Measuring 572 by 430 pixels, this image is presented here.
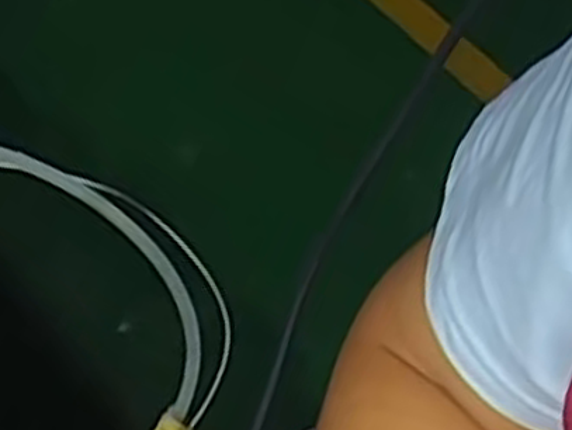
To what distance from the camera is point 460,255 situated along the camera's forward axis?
305 millimetres

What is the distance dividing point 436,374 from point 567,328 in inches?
2.99

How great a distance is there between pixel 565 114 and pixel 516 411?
0.089 meters

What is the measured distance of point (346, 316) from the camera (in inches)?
51.00

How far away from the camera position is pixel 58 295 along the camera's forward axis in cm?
115.1

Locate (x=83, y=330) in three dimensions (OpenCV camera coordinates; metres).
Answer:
(-0.236, 0.135, 1.174)

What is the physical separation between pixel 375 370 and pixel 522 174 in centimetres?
9.4

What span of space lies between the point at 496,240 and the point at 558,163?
32 mm

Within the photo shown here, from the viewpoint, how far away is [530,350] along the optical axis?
277 millimetres

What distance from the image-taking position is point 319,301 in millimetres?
1300

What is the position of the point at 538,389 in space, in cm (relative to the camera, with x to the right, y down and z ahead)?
(7.0, 4.9, 28.2)

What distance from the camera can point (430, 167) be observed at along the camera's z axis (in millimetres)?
1488

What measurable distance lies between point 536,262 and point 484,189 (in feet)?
0.158

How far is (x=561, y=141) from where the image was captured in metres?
0.265

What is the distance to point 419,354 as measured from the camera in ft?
1.102

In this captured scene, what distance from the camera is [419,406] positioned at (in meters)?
0.328

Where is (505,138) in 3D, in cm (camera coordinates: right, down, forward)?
(6.6, -2.3, 31.2)
